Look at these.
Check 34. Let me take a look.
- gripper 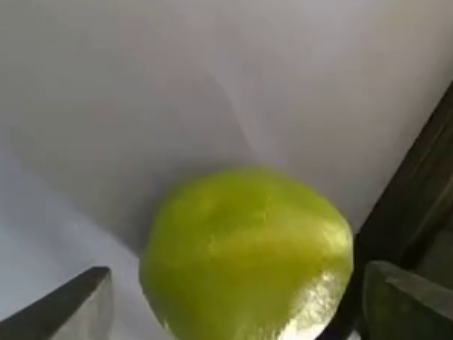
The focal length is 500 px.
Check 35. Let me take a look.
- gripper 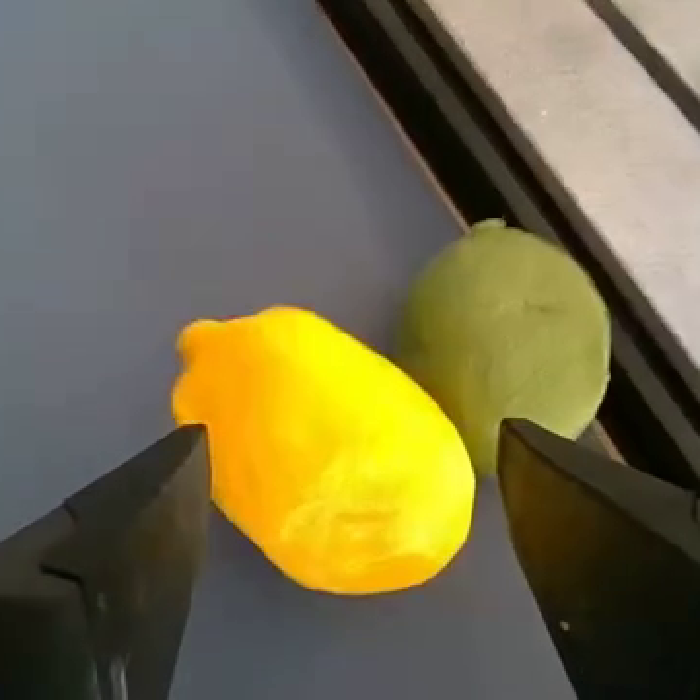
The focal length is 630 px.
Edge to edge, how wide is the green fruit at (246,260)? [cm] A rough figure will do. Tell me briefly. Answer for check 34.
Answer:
That'd be about 5 cm.
